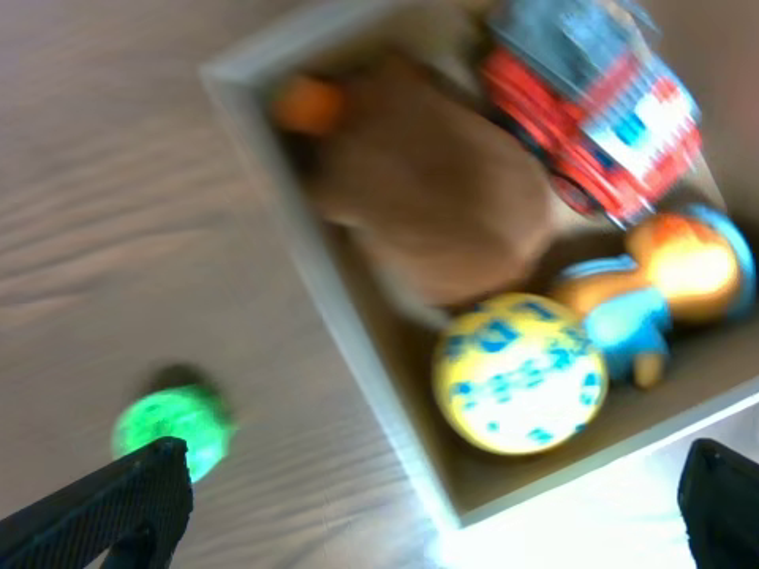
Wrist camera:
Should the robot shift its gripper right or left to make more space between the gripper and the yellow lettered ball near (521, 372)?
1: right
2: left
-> 2
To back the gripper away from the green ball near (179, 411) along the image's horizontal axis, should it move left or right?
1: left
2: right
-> 2
